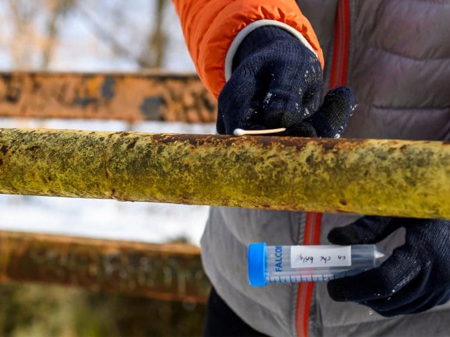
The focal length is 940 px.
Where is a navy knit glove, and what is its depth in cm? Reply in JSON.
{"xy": [410, 263], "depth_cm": 79.7}
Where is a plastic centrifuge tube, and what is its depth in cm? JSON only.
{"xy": [309, 262], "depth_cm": 79.9}
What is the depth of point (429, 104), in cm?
89.9
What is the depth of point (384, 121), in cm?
90.6
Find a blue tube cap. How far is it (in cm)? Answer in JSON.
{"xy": [257, 263], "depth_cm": 79.5}
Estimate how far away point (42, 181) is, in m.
0.654
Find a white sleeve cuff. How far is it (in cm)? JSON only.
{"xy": [251, 29], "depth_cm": 82.8}
